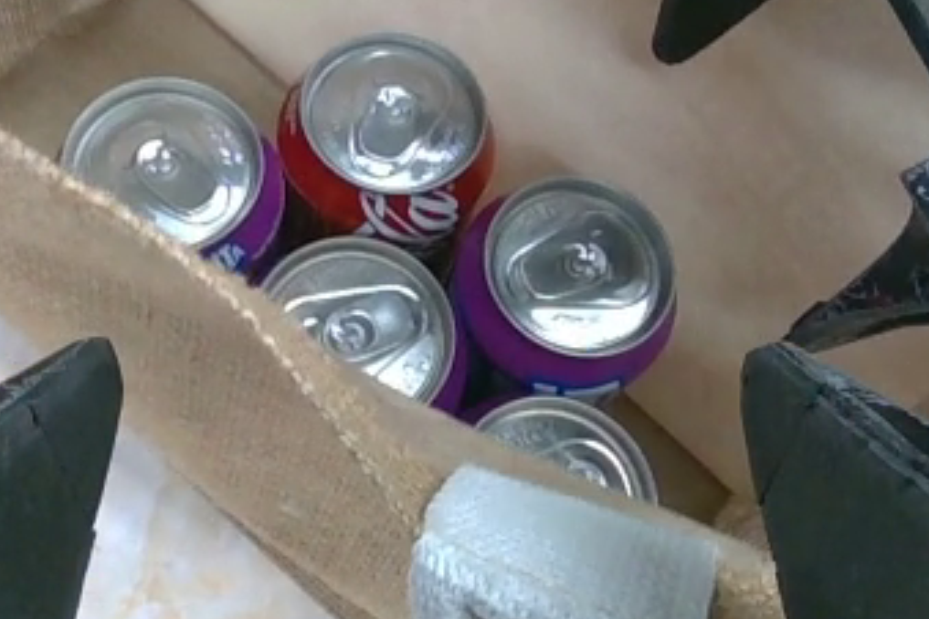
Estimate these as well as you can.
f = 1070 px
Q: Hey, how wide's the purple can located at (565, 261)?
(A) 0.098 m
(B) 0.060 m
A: (B)
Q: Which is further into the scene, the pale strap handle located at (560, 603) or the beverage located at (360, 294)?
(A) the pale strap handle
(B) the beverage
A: (B)
